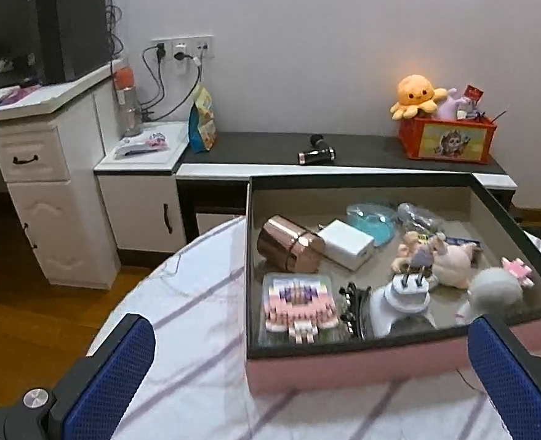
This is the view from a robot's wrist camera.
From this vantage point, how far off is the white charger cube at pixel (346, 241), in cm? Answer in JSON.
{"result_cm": 37.6}
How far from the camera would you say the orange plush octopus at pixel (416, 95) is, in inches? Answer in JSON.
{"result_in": 46.7}
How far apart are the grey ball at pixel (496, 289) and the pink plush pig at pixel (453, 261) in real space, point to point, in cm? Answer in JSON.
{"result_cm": 7.0}
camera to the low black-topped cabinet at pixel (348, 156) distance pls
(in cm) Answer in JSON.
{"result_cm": 129.4}
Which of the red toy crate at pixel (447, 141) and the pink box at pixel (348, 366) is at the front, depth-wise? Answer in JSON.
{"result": "pink box"}
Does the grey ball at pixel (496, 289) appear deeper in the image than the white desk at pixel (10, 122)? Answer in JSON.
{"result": false}
